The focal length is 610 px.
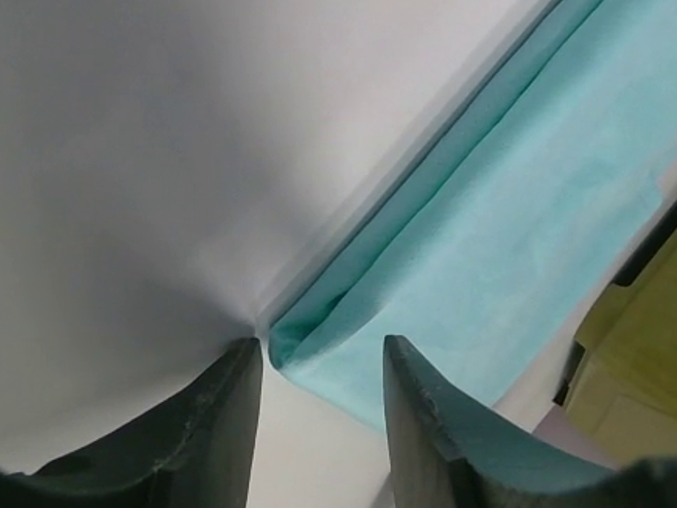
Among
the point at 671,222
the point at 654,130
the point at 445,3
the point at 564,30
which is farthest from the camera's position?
the point at 671,222

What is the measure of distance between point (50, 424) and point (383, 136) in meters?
0.088

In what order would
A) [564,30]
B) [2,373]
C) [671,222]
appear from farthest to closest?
[671,222] > [564,30] > [2,373]

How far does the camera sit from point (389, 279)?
0.154 meters

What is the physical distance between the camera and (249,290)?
129mm

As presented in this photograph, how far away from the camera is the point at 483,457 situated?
76 mm

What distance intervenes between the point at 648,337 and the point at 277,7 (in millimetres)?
525

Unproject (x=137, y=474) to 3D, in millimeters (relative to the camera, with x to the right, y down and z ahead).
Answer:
(-23, 25, 67)

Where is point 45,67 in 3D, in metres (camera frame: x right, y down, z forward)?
(-0.035, -0.022, 0.072)

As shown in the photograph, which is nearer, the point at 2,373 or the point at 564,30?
the point at 2,373

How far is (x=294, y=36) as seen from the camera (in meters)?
0.098

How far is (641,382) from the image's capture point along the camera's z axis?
535mm

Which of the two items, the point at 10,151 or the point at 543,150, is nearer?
the point at 10,151

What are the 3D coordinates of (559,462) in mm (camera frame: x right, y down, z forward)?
(27, 26, 75)

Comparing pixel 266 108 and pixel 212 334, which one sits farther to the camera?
pixel 212 334

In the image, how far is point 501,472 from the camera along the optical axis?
6.8 cm

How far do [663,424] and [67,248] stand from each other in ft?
1.937

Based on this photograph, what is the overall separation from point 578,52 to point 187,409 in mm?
135

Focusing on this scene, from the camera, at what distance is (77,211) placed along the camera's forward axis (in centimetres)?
8.7

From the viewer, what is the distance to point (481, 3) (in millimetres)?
133

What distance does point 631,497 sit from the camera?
0.120 ft
